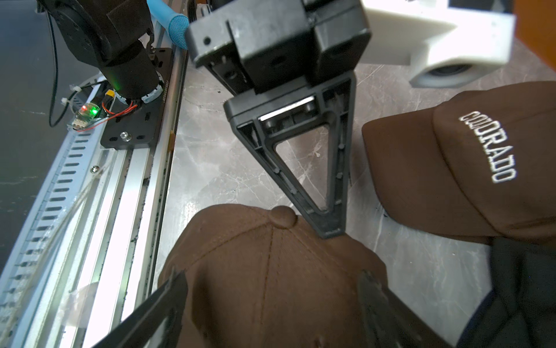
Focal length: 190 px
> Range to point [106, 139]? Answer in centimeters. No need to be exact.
Estimated at 26 cm.
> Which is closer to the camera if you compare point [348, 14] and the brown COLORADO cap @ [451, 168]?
The closer one is point [348, 14].
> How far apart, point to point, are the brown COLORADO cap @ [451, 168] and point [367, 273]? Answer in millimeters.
My estimate is 203 mm.
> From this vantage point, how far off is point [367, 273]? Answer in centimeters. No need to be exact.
Looks like 9 cm.
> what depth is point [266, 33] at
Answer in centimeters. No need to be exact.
Its depth is about 7 cm.
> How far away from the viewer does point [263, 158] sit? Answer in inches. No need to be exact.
Somewhere near 4 in.
